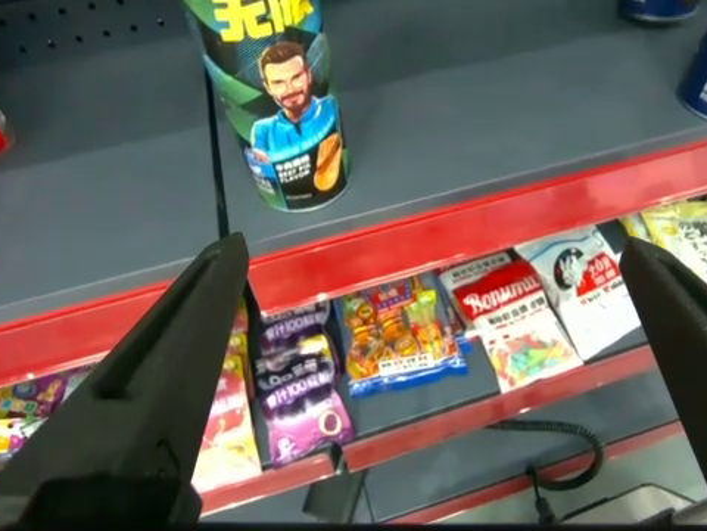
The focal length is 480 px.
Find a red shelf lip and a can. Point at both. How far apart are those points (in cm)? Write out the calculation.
Red shelf lip: pixel (311, 272), depth ~ 29.8 cm
Can: pixel (259, 36), depth ~ 21.8 cm
Gap across the image ~ 10.7 cm
Depth gap = 29.8 - 21.8 = 8.0 cm
Total distance = sqrt(gap across the image**2 + depth gap**2) = sqrt(10.7**2 + 8.0**2) = 13.4 cm
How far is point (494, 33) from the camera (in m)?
0.42
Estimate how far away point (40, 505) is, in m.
0.06
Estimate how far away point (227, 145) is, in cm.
35.4
